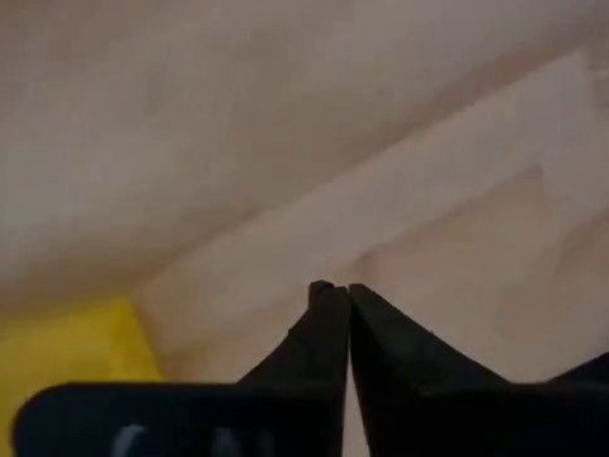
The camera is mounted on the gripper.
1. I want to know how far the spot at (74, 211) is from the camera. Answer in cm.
20.0 centimeters
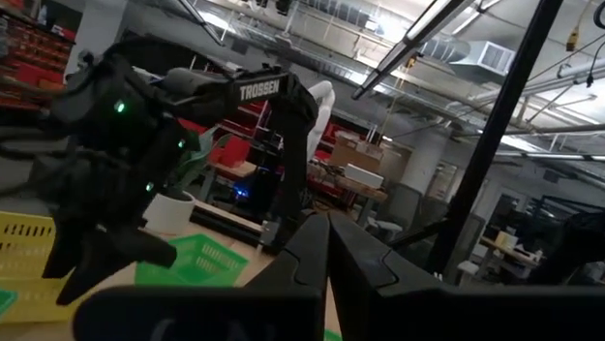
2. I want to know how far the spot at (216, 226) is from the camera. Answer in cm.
77.2 centimeters
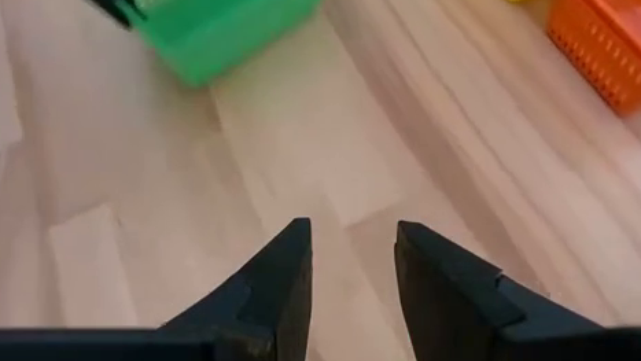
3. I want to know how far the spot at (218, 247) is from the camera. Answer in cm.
29.1 centimeters
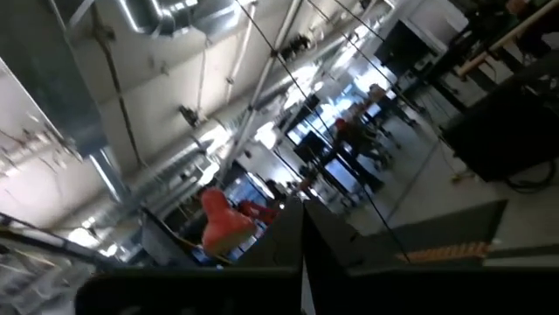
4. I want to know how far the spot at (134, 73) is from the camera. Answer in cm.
290.1 centimeters
